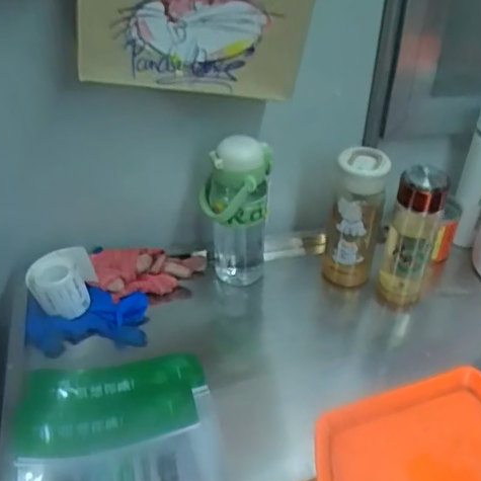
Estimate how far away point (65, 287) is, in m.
0.74
